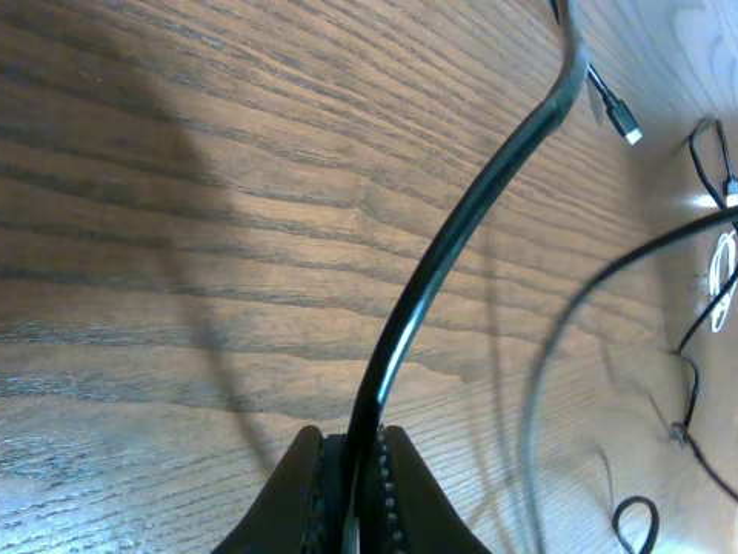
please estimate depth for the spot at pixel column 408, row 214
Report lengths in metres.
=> I'd say 0.184 m.
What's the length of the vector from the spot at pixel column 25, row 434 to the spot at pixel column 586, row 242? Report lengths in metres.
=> They're about 0.293 m apart.
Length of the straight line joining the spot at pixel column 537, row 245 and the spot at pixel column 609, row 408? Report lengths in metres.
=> Approximately 0.178 m.
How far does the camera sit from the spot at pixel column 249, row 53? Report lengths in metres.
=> Somewhere near 0.132 m.
